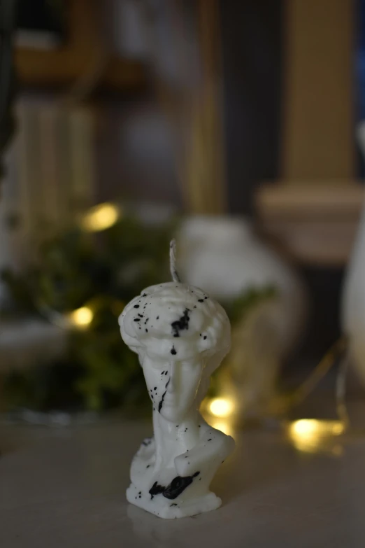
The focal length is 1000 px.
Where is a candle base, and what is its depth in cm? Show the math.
Pixel: (171, 504)
Opposite edges: (128, 501), (218, 507)
Apparent size = √((218 − 128)² + (507 − 501)²) = 90 px
True size ≈ 3.5 cm
Distance from the camera = focal length × true size / apparent size = 1000 × 3.5 / 90 = 38.9 cm
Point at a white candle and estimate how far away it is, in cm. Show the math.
Pixel: (177, 395)
Opposite edges: (173, 244), (177, 515)
Apparent size = √((177 − 173)² + (515 − 244)²) = 271 px
True size ≈ 10.2 cm
Distance from the camera = focal length × true size / apparent size = 1000 × 10.2 / 271 = 37.6 cm
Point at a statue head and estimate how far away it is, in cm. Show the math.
Pixel: (176, 344)
Opposite edges: (169, 283), (183, 417)
Apparent size = √((183 − 169)² + (417 − 283)²) = 135 px
True size ≈ 5.0 cm
Distance from the camera = focal length × true size / apparent size = 1000 × 5.0 / 135 = 37.0 cm
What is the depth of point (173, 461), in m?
0.38
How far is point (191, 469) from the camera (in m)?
0.37
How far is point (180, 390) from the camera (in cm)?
37.0
